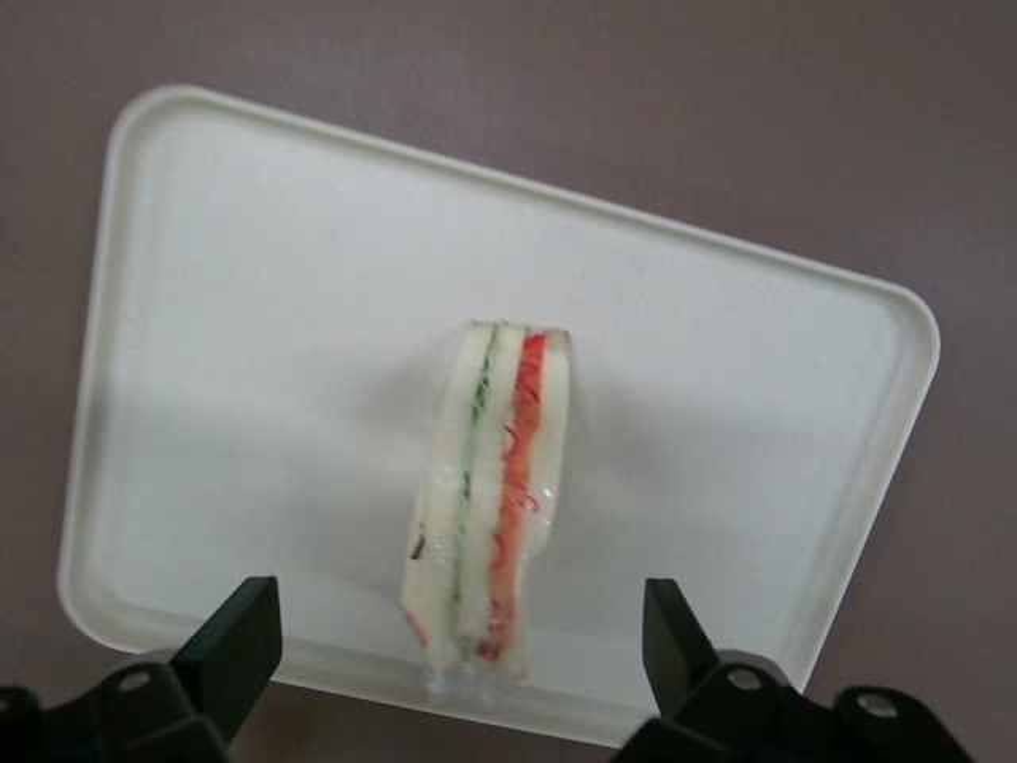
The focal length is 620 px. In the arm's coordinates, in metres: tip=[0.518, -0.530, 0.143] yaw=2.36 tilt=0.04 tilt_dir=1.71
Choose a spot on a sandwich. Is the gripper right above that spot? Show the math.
Sandwich: at (488, 503)
Going straight down, the gripper lands at: (474, 485)
Gap right in the image ≈ 0.006 m
Gap up in the image ≈ -0.007 m
Image right, in the arm's axes = (cos(yaw), sin(yaw)) = (cos(2.36), sin(2.36)) = (-0.710, 0.704)
Image up, in the arm's axes = (-sin(yaw), cos(yaw)) = (-0.704, -0.710)
Move = gap right * image right + gap up * image up = 0.006 * (-0.710, 0.704) + (-0.007) * (-0.704, -0.710) = (0.001, 0.009) m
Target = tip + move = (0.518, -0.530) + (0.001, 0.009) = (0.519, -0.521) m
Length of the move = sqrt(0.001^2 + 0.009^2) = 0.009 m
Lined up (within 0.02 m)? 0.009 < 0.02, so yes
